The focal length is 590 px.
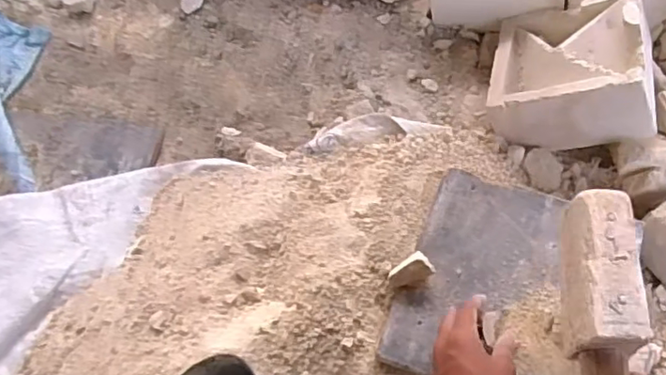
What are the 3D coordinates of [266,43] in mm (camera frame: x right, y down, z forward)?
(-96, -228, 949)

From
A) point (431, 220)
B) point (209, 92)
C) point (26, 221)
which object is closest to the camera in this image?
point (431, 220)

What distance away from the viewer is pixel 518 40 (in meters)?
0.826

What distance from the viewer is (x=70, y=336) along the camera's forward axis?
72.9cm

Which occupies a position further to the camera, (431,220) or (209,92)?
(209,92)

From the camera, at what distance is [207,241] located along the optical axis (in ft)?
2.416

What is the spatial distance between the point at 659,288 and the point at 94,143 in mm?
764

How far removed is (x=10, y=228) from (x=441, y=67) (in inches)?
23.89

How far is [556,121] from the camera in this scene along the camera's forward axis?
734mm

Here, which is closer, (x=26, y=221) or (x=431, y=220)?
(x=431, y=220)

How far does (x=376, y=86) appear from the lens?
2.838 ft

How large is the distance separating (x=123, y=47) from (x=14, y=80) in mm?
158

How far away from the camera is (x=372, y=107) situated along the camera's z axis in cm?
83.5

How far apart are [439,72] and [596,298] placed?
487mm

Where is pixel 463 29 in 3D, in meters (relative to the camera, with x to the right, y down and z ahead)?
(0.211, -0.250, 0.905)

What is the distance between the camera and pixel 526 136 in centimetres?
76.8

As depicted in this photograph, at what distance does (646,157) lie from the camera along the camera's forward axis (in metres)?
0.678

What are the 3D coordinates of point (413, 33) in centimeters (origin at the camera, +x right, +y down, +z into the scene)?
(13.1, -24.4, 91.4)

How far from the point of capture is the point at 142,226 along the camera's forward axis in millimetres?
802

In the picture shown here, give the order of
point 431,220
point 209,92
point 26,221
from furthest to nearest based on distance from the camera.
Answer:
point 209,92, point 26,221, point 431,220

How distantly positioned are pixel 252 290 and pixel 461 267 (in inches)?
9.32

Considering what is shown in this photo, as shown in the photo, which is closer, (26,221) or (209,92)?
(26,221)

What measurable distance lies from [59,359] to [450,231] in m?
0.453
